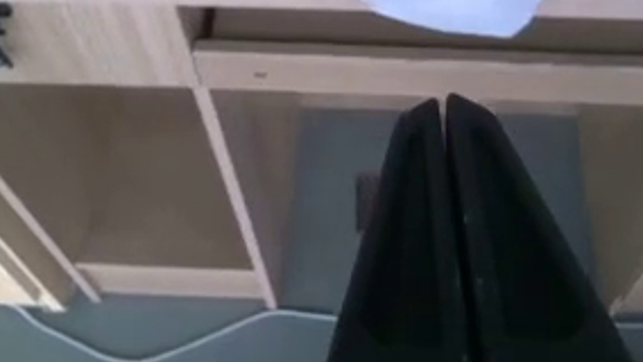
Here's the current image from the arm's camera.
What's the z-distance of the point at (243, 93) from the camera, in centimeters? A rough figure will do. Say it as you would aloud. Eighty-four centimetres
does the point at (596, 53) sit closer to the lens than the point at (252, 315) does Yes
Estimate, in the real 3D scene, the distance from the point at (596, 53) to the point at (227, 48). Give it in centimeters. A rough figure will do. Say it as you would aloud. Thirty-one centimetres
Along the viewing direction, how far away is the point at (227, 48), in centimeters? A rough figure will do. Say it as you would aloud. Sixty-three centimetres
